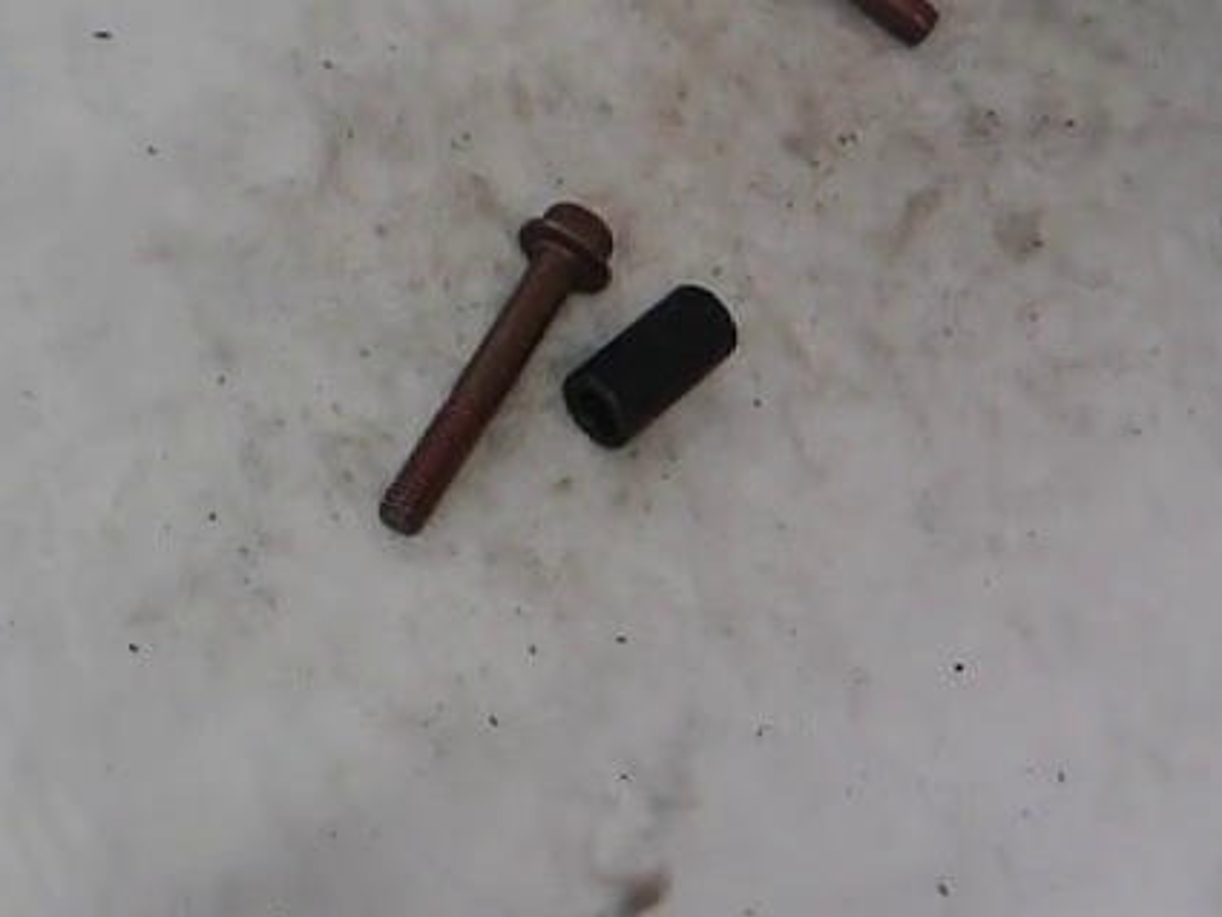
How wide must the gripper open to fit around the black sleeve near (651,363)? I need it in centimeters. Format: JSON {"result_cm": 1.7}
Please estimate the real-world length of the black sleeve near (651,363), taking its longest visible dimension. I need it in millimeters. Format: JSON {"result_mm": 38}
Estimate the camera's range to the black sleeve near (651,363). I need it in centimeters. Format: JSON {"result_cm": 27.8}
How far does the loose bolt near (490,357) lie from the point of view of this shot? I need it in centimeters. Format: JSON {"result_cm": 27.5}
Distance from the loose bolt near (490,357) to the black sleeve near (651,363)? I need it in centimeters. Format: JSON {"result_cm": 3.2}
